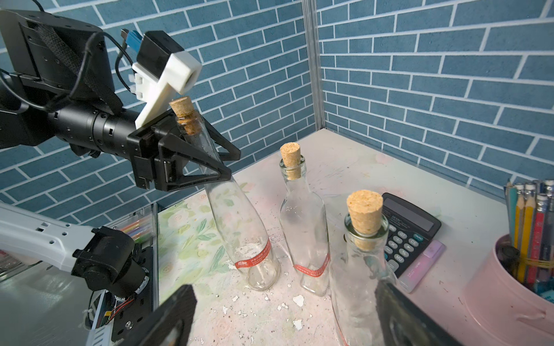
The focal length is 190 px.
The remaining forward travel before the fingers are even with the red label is 16.8 cm.
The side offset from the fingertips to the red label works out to 4.3 cm to the left.
